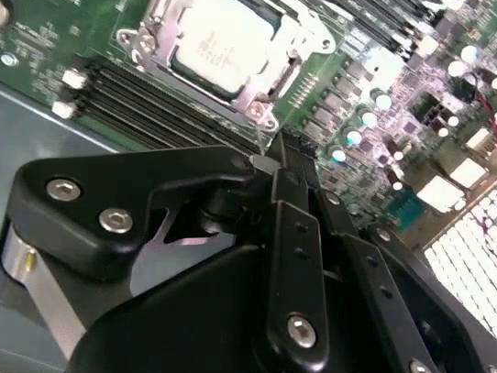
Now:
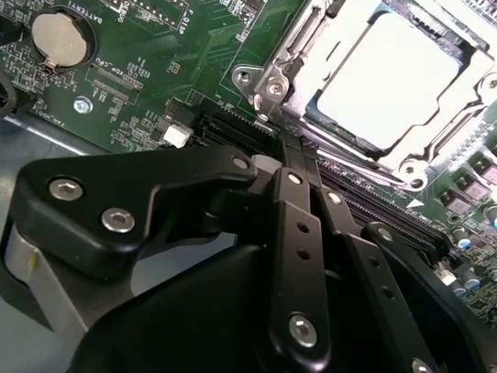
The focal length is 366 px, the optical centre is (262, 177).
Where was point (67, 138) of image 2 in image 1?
[0, 87]
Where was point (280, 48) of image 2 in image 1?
[145, 14]
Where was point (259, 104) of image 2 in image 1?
[136, 57]
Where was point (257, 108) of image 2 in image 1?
[135, 61]
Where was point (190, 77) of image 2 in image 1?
[86, 38]
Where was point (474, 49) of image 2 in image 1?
[282, 13]
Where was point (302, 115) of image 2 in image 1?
[168, 66]
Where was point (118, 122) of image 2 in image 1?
[37, 73]
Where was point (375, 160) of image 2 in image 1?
[230, 104]
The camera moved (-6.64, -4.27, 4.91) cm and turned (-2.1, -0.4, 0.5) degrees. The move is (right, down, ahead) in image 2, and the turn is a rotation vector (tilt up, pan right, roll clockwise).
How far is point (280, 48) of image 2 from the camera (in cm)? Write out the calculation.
Match in image 1: (145, 14)
Lens distortion: small
Without the rotation = (145, 14) rotated by (2.1, 0.4, -0.5) degrees = (144, -1)
Shift in x = 144 − 280 = -136 px
Pixels from centre = 144 − 262 = -118 px
Depth = (focal length × move right − pixels from centre × move ahead) / shift = (366 × (-6.64) − (-118) × 4.91) / (-136) = (-2430.24 − (-579.38)) / (-136) = -1850.86 / (-136) = 13.6 cm
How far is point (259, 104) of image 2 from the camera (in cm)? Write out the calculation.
Match in image 1: (136, 57)
Lens distortion: small
Without the rotation = (136, 57) rotated by (2.1, 0.4, -0.5) degrees = (136, 43)
Shift in x = 136 − 259 = -123 px
Pixels from centre = 136 − 262 = -126 px
Depth = (focal length × move right − pixels from centre × move ahead) / shift = (366 × (-6.64) − (-126) × 4.91) / (-123) = (-2430.24 − (-618.66)) / (-123) = -1811.58 / (-123) = 14.7 cm
